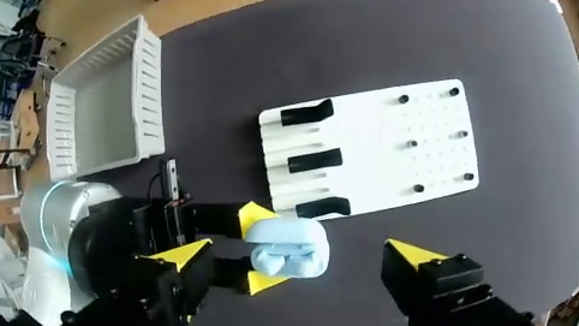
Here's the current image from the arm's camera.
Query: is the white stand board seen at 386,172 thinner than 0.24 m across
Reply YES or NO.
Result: YES
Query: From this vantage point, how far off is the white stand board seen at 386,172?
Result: 324 mm, roughly.
